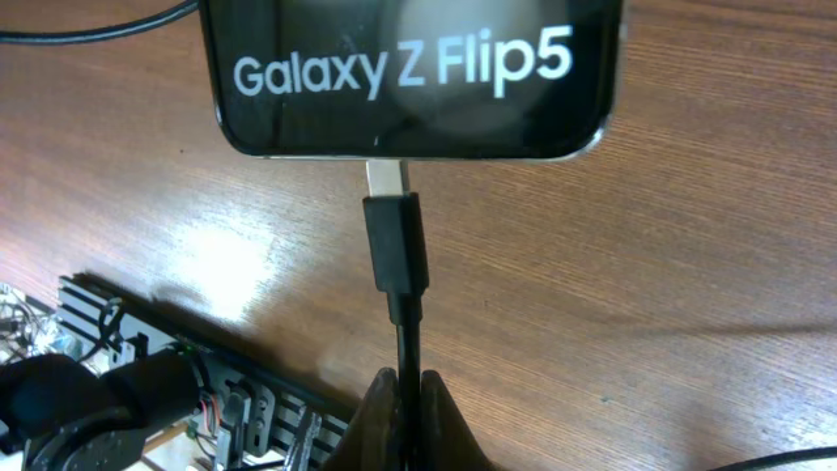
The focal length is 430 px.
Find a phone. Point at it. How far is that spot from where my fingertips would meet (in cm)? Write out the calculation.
Where the fingertips would meet: pixel (414, 390), depth ≈ 9.5 cm
Phone: pixel (356, 79), depth ≈ 6.9 cm
Ahead = object depth − fingertip depth = 6.9 − 9.5 = -2.6 cm
Right of the fingertips ≈ -0.9 cm
Down from the fingertips ≈ -6.0 cm
Total distance = √(ahead² + right² + down²) = √((-2.6)² + (-0.9)² + (-6.0)²) = 6.6 cm
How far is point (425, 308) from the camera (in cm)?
31.7
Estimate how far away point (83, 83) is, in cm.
43.5
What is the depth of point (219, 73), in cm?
7.7
